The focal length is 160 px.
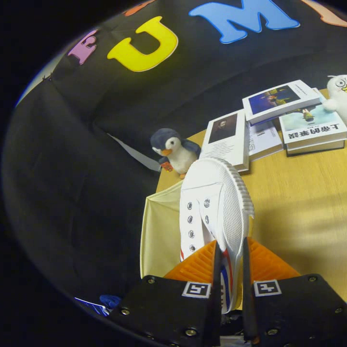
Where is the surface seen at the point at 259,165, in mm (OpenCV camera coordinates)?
(247, -29, 409)

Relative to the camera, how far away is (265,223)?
1.035ft

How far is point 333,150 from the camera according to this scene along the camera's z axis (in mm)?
240

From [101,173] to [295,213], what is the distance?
39.78 inches

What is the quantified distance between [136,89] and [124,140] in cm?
44.8

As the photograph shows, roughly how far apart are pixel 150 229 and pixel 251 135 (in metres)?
0.447

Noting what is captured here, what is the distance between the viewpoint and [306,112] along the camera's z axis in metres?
0.286

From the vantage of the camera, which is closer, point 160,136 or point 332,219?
point 332,219

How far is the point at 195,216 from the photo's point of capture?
159mm

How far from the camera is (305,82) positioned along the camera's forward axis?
15.65 inches

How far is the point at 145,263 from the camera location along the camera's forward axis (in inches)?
12.64

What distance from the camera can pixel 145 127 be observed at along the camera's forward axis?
93.5 cm

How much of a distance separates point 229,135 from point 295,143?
0.223 metres

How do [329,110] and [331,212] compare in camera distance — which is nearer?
[331,212]

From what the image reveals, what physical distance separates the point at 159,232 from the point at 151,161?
888 mm

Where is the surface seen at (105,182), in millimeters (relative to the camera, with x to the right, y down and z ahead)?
(-443, 57, 950)

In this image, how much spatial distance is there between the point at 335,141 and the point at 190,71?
65.1 cm

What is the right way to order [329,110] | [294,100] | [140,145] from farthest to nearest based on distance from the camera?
[140,145] > [294,100] > [329,110]

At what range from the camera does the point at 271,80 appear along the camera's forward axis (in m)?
0.478

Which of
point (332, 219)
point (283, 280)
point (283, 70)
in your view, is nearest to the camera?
point (283, 280)

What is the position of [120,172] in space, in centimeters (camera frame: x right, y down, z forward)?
(-36.5, -1.2, 103.1)

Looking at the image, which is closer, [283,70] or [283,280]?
[283,280]

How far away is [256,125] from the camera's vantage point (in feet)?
1.519
